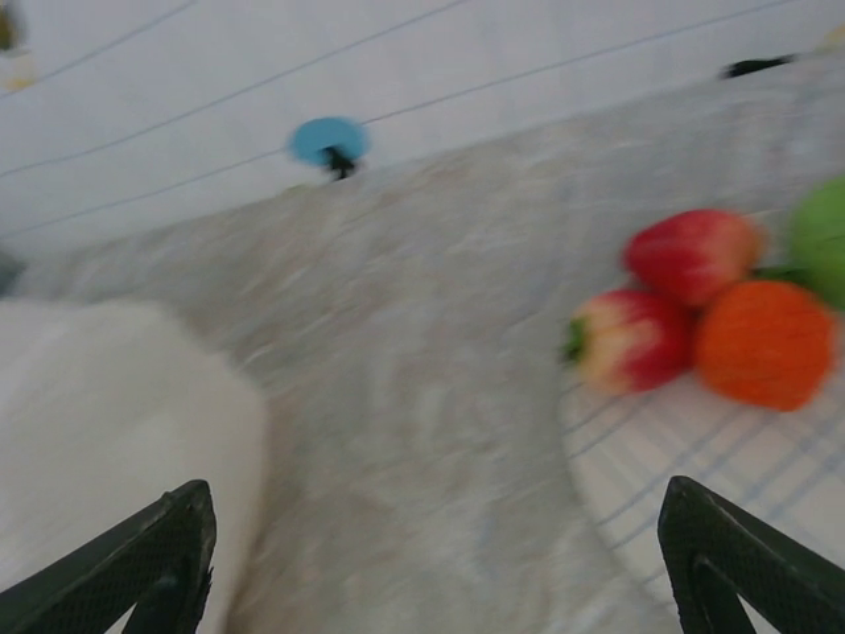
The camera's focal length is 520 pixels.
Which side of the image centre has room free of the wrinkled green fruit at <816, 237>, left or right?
Left.
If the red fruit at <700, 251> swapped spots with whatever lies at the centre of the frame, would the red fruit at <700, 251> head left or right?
Left.
